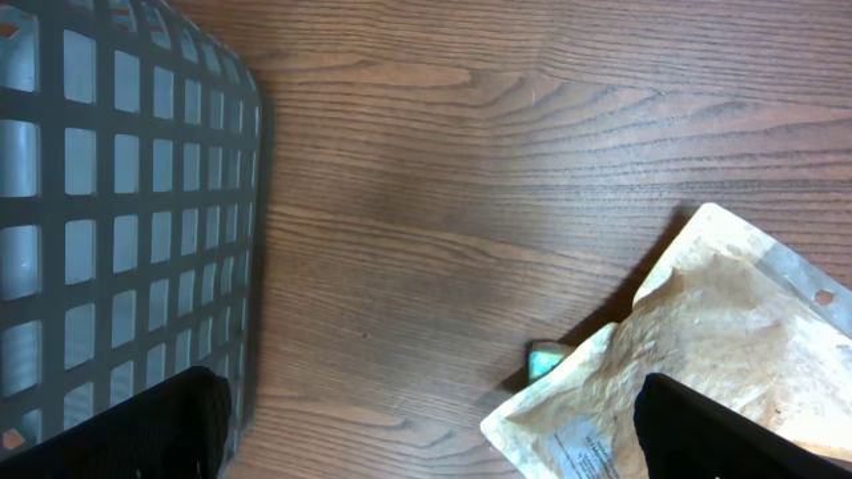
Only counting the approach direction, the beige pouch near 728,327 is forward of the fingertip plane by 121 millimetres.
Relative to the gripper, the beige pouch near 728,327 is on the right.
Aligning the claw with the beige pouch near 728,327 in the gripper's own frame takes 167 millimetres right and 75 millimetres down.
